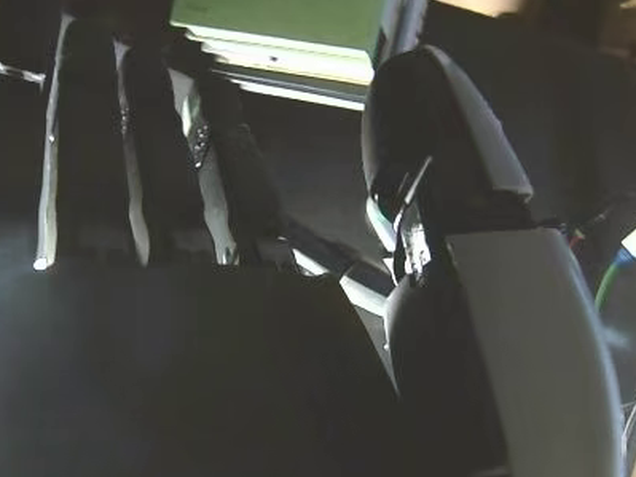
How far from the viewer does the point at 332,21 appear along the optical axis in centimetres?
42.1

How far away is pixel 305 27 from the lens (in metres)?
0.42

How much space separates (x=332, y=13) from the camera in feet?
1.38

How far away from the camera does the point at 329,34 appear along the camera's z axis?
421 millimetres

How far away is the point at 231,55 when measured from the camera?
1.659 ft

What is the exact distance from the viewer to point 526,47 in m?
1.08
